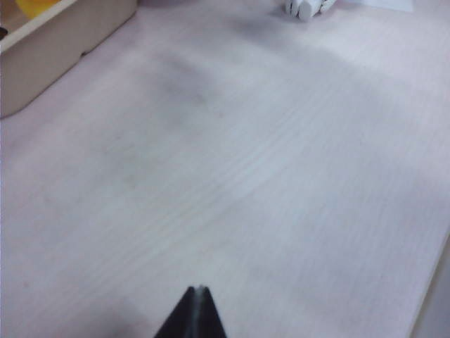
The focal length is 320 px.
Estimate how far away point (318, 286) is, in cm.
13.8
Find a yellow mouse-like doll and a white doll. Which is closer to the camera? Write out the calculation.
Yellow mouse-like doll: at (31, 10), depth ≈ 21.6 cm
White doll: at (306, 12), depth ≈ 24.1 cm
Compare the depths: 21.6 < 24.1
Closer to the camera: yellow mouse-like doll
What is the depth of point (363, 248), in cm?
14.8
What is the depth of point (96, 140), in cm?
17.9
